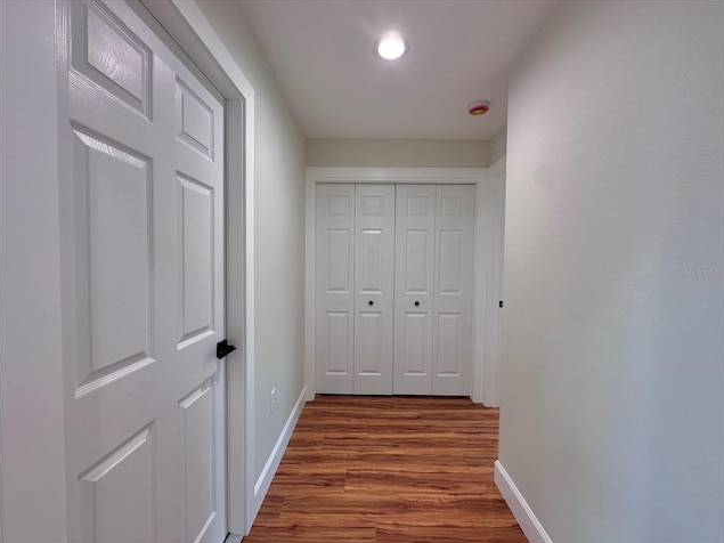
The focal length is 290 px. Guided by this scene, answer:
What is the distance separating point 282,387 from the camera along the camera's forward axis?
1881 millimetres

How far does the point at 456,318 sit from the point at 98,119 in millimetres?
2577

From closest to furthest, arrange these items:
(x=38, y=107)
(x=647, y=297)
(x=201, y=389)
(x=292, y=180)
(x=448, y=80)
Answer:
(x=38, y=107)
(x=647, y=297)
(x=201, y=389)
(x=448, y=80)
(x=292, y=180)

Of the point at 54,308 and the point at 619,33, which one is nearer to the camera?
the point at 54,308

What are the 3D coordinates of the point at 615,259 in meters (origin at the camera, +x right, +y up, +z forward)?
(0.78, 0.04, 0.88)

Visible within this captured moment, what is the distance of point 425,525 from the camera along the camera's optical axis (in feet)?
4.48

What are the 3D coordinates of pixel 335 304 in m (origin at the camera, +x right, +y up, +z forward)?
(-0.24, -0.30, 2.66)

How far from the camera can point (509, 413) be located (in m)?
1.50

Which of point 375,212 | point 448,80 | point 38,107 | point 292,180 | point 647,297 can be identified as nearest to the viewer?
point 38,107

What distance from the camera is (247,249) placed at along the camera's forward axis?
4.19 ft

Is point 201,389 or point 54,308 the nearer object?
point 54,308

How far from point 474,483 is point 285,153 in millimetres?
2321

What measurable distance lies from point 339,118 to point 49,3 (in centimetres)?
182

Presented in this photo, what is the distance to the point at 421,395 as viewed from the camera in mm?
2685

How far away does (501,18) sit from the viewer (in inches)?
48.1

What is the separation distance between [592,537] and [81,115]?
186 centimetres

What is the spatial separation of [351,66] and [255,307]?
138 centimetres

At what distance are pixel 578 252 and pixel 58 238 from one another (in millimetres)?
1431

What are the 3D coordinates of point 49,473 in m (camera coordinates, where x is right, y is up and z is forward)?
(-0.57, -0.37, 0.52)

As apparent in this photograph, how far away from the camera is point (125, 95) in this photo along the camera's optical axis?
0.73m

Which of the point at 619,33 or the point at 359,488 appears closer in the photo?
the point at 619,33

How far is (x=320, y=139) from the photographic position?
2.54 metres

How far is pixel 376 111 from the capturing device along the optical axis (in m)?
2.03
